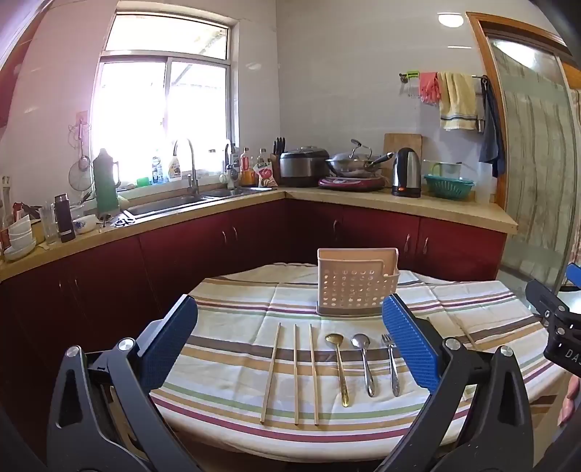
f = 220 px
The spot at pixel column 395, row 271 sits 470 mm from the camera.
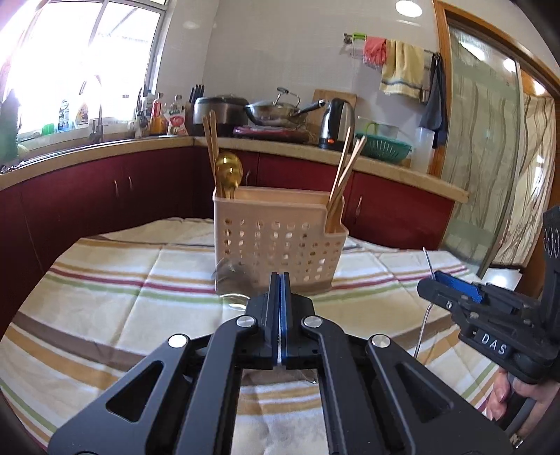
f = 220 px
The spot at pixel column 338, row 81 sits 1040 mm from the camera.
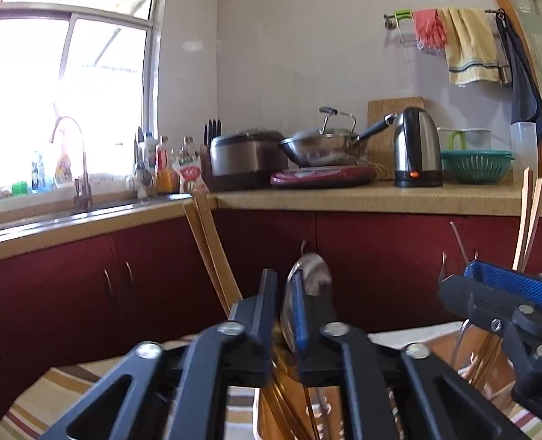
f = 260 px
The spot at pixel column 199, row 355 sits 66 mm from the camera.
